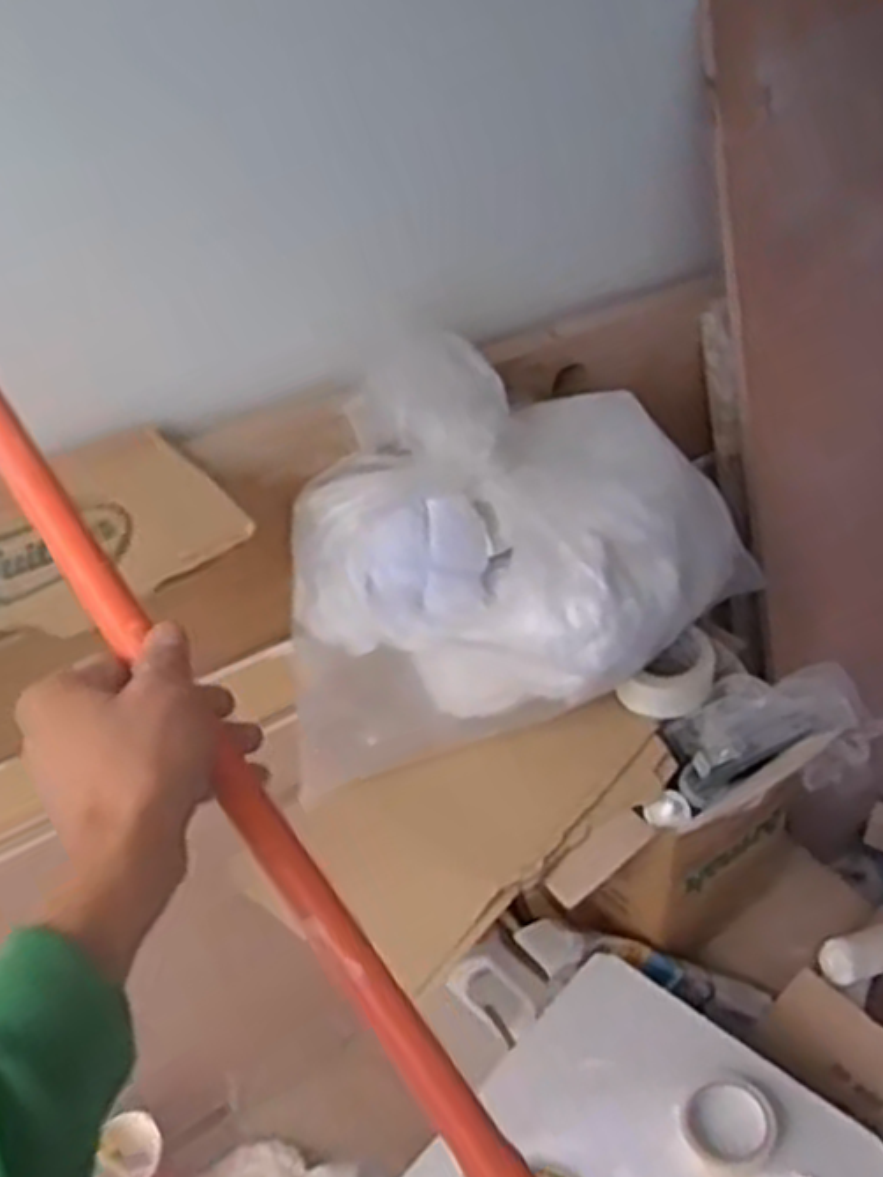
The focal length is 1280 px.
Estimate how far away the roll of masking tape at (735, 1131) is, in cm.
126.4
